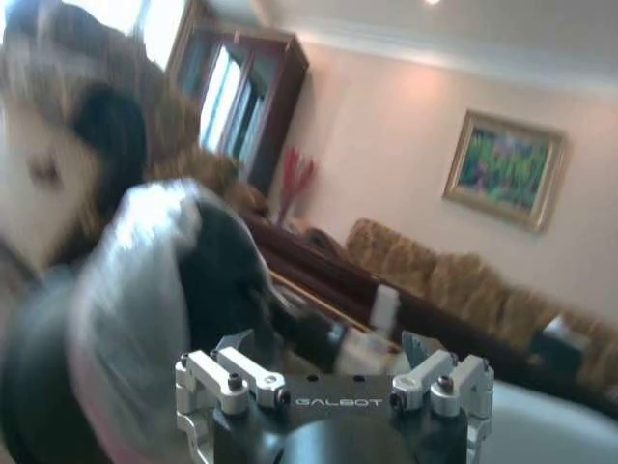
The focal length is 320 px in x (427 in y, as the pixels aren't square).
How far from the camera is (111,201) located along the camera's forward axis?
3.938 feet

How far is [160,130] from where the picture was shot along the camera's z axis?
74.04 inches

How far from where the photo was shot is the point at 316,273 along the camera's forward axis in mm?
902

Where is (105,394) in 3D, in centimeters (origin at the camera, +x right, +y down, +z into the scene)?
(-18.3, 10.6, 27.7)

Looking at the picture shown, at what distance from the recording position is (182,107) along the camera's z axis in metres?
2.02

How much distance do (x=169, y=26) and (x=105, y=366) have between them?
432.7 cm

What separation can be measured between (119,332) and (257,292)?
19.2 cm

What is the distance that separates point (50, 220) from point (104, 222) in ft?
0.52

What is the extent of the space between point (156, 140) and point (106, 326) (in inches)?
71.25

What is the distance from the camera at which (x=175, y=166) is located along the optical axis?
6.075 ft

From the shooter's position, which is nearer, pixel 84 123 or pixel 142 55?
pixel 84 123

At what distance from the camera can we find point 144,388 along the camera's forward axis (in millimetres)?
282

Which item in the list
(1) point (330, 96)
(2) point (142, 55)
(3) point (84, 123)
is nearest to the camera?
(3) point (84, 123)

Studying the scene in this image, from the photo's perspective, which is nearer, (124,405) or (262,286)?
(124,405)

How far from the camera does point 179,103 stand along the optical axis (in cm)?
199.3

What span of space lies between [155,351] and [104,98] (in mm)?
1071

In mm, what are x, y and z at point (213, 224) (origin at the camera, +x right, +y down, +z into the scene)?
(-127, -10, 405)

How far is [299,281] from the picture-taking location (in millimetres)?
919

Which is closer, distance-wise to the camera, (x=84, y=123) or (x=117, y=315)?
(x=117, y=315)

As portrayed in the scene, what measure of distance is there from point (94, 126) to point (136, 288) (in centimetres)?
103.8

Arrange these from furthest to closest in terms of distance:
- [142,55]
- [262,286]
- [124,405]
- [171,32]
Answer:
[171,32] > [142,55] > [262,286] > [124,405]

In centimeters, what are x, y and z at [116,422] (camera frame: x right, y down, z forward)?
(-17.4, 12.5, 27.7)

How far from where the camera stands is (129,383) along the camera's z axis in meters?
0.28
